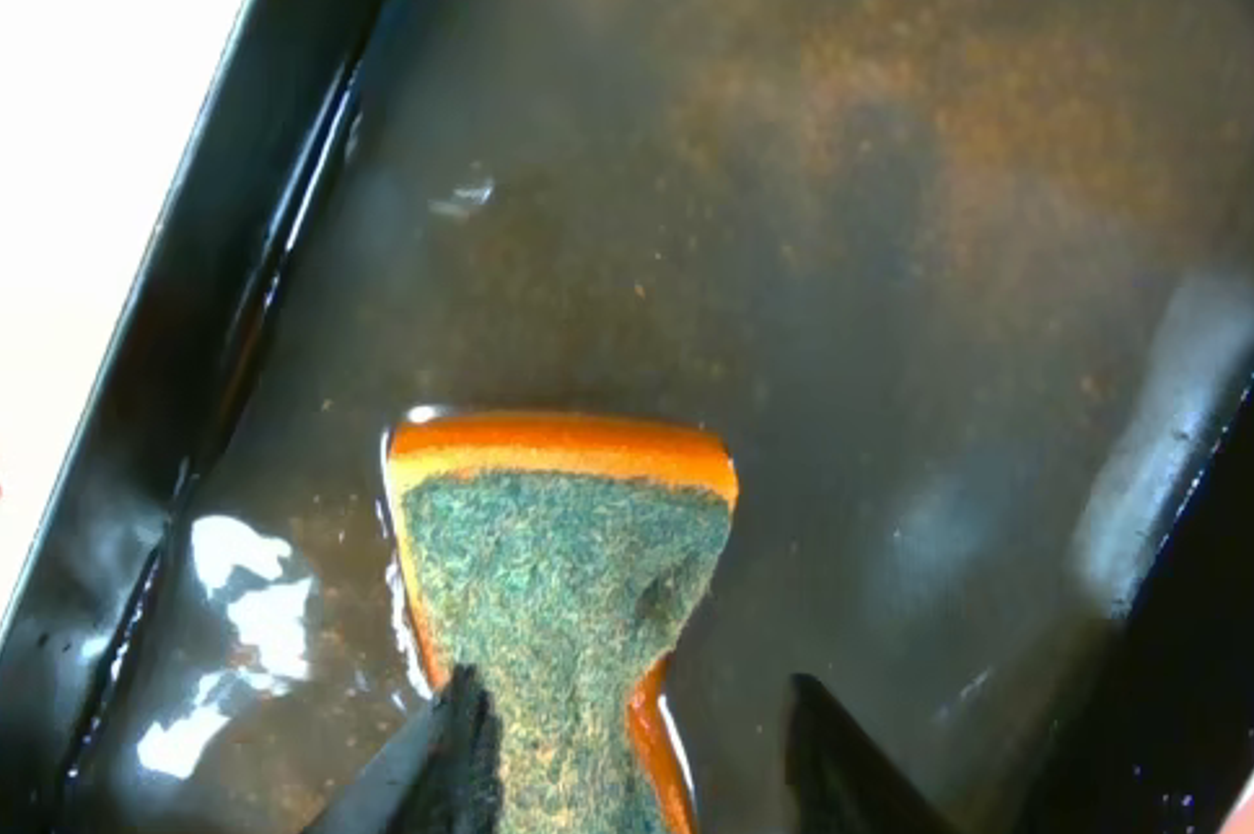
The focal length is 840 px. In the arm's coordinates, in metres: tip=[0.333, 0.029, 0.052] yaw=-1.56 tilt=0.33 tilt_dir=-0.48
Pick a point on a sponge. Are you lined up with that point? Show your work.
Sponge: at (563, 511)
Where the gripper would land: (597, 617)
Offset right in the picture ≈ -0.005 m
Offset up in the picture ≈ 0.016 m
Picture right, in the arm's axes = (cos(yaw), sin(yaw)) = (cos(-1.56), sin(-1.56)) = (0.011, -1.000)
Picture up, in the arm's axes = (-sin(yaw), cos(yaw)) = (1.000, 0.011)
Move = offset right · picture right + offset up · picture up = -0.005 · (0.011, -1.000) + 0.016 · (1.000, 0.011) = (0.016, 0.005) m
Goal = tip + move = (0.333, 0.029) + (0.016, 0.005) = (0.349, 0.034) m
Distance to move = √(0.016² + 0.005²) = 0.017 m
Lined up (within 0.02 m)? 0.017 < 0.02, so yes
